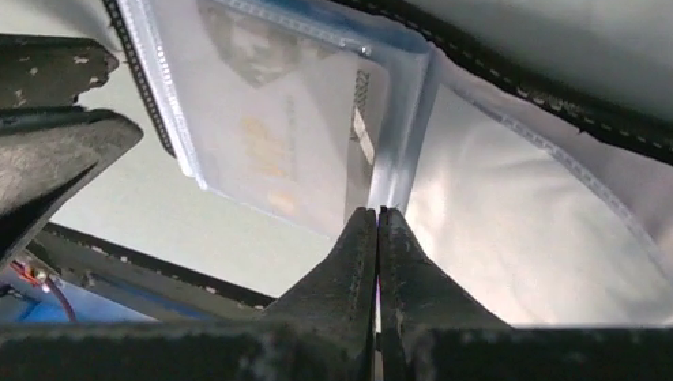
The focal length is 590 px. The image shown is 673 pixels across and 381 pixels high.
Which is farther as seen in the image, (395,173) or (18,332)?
(395,173)

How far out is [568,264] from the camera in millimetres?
126

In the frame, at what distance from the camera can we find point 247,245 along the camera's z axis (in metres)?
0.264

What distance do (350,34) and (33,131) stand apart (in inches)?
3.21

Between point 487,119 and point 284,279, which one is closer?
point 487,119

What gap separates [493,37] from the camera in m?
0.104

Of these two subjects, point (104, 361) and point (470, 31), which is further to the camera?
point (470, 31)

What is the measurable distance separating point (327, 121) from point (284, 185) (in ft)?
0.132

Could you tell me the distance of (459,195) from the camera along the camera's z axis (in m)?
0.135

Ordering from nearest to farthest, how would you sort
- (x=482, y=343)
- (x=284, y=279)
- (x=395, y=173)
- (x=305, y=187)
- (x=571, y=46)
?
(x=482, y=343)
(x=571, y=46)
(x=395, y=173)
(x=305, y=187)
(x=284, y=279)

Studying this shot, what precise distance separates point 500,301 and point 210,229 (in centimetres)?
15.1

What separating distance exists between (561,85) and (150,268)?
328 mm

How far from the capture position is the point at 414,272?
99 mm

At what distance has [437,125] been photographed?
121 millimetres

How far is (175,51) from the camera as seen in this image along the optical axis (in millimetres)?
138

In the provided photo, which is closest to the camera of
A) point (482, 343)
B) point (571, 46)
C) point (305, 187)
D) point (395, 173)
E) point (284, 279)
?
point (482, 343)

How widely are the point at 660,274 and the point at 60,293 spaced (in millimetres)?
604

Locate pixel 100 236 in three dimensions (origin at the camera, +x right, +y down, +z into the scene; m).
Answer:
(-0.146, 0.028, 0.377)

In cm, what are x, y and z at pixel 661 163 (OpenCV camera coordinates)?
(5.8, -0.5, 10.0)

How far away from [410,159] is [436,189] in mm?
10

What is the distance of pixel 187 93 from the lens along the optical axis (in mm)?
152

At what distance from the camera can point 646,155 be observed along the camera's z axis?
0.100 metres

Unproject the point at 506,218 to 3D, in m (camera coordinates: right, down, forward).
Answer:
(0.038, 0.006, 0.130)
